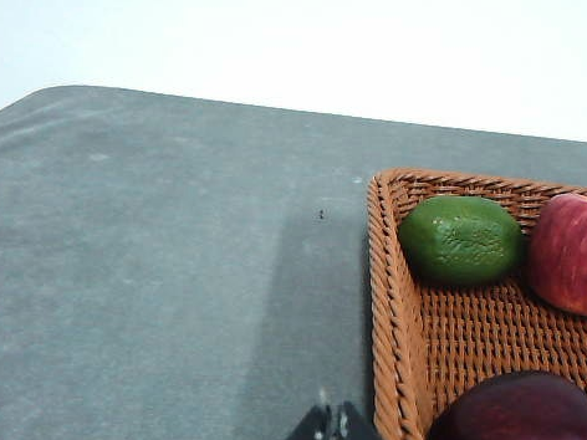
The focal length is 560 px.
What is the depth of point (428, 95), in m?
0.71
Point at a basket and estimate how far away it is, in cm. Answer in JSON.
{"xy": [439, 338], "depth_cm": 32.5}
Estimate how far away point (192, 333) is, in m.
0.32
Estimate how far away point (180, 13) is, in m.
0.66
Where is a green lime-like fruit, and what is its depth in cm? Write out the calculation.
Position in the image: (462, 241)
Opposite edges: (460, 197), (460, 285)
Apparent span = 285 - 197 = 88 px
Real span ≈ 5.5 cm
Depth = focal length * real span / apparent span = 560 * 5.5 / 88 = 35.0 cm
